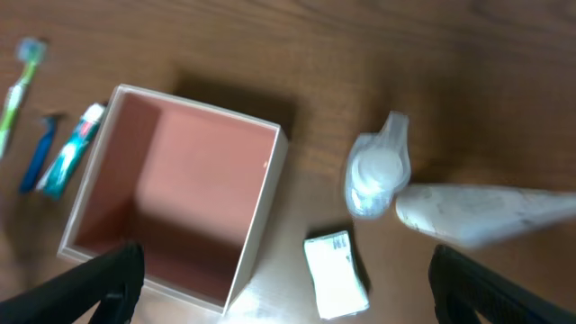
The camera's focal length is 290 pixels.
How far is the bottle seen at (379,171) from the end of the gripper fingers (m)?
About 0.13 m.
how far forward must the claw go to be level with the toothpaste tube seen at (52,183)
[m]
About 0.28 m.
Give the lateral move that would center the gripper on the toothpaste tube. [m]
Left 0.33 m.
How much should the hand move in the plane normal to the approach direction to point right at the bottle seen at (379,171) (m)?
Right 0.06 m / down 0.02 m.
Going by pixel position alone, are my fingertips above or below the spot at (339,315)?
Above.
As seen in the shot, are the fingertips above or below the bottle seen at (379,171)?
Below.
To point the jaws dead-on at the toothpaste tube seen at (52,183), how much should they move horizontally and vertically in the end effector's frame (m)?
Left 0.33 m / down 0.12 m.
